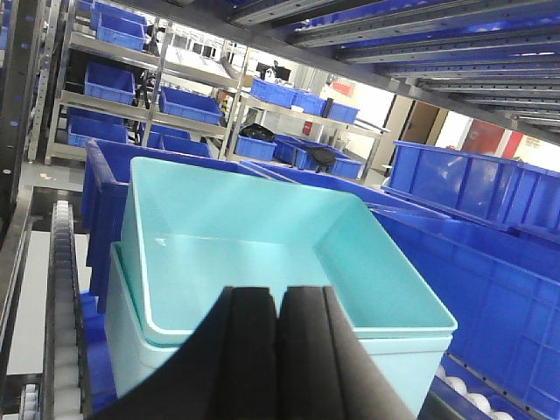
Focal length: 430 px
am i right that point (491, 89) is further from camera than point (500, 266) yes
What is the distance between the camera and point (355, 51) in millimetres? 1018 mm
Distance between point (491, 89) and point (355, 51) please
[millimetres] 354 mm
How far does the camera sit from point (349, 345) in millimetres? 94 mm
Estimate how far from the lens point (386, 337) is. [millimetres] 393 mm
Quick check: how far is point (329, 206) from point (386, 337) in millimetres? 249 mm
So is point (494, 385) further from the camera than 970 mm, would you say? no
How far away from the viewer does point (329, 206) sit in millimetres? 616 mm
